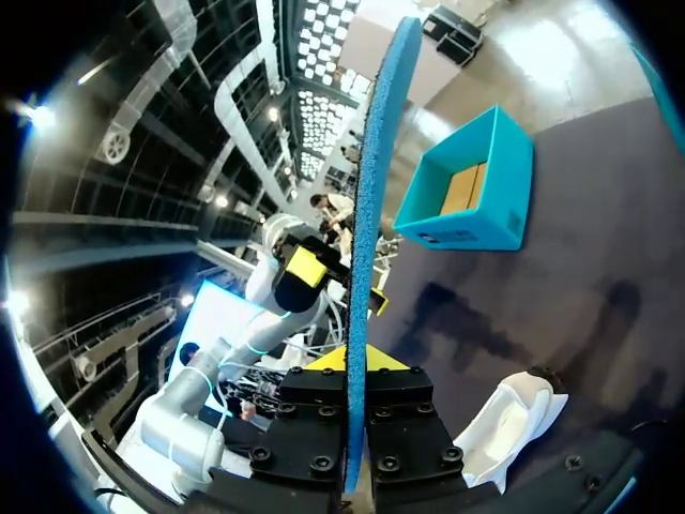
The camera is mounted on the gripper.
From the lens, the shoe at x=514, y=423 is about 18.1 centimeters away.
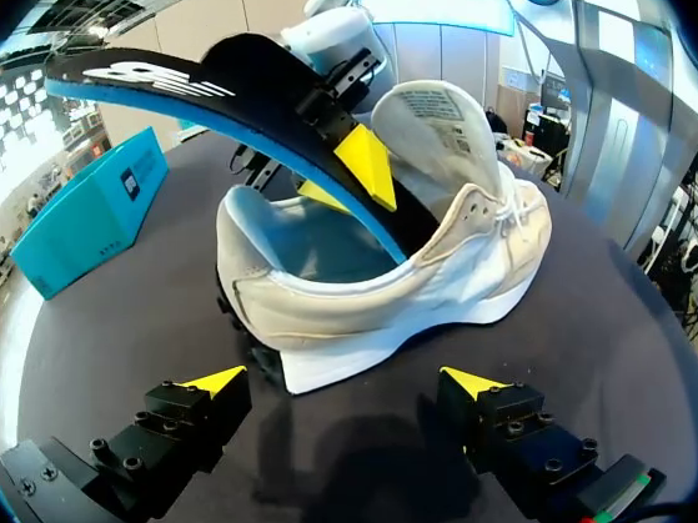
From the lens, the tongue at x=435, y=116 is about 13.1 centimeters away.
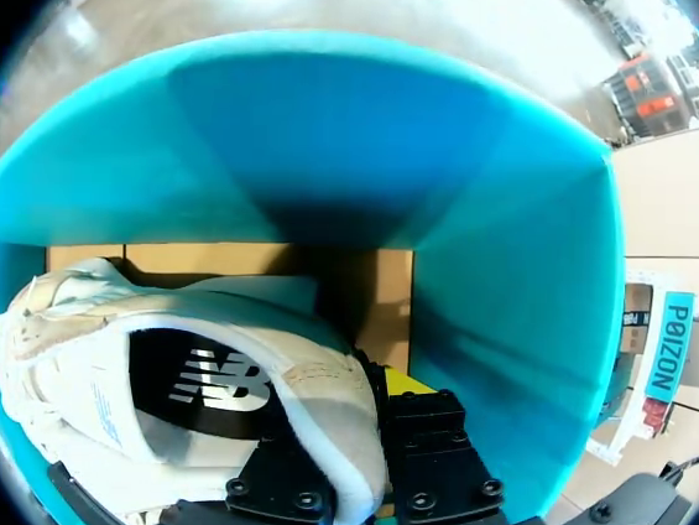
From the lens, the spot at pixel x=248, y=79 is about 3.1 centimeters away.
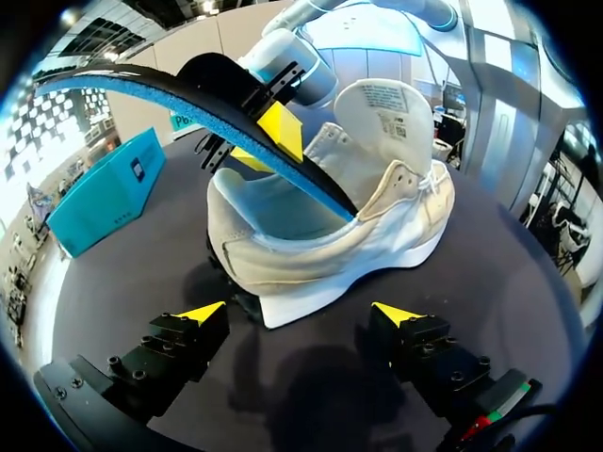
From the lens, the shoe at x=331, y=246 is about 11.6 centimeters away.
